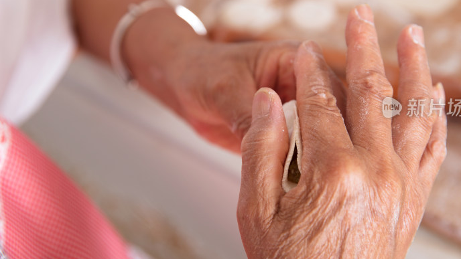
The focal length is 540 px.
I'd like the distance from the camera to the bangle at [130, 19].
379 mm

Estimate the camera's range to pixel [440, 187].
373 mm

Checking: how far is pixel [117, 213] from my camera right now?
615 mm

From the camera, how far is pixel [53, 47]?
414 mm

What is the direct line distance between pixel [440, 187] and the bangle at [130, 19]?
245 mm

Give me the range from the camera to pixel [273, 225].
221 mm

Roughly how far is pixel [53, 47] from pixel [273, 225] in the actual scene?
271 mm

